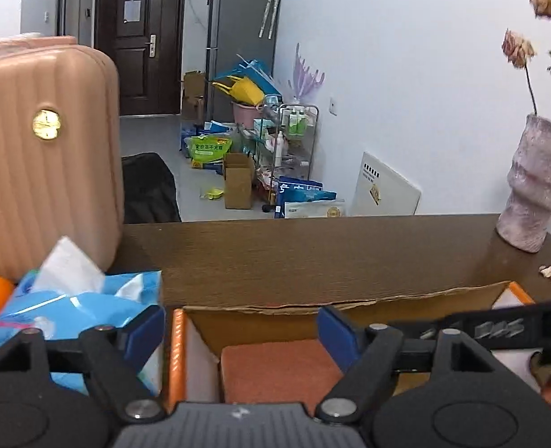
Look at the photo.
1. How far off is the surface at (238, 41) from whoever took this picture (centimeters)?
Depth: 241.3 centimeters.
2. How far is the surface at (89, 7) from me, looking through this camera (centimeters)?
297.1 centimeters from the camera.
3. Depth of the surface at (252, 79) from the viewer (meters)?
Approximately 2.279 meters.
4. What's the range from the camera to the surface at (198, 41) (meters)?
Around 3.725 meters.
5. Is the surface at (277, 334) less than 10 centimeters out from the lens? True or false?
False
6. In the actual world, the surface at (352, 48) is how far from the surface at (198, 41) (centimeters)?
The distance is about 302.7 centimeters.
